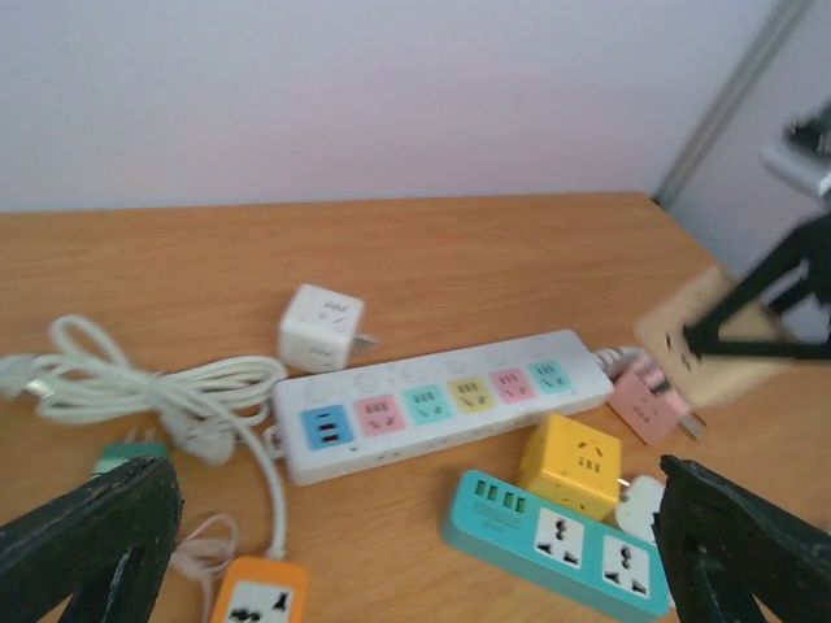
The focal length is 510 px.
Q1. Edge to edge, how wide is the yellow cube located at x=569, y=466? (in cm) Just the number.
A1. 7.1

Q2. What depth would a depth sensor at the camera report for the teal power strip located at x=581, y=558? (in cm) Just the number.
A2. 35.0

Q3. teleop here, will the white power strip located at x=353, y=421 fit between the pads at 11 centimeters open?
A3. yes

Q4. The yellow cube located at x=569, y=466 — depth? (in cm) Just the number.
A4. 36.6

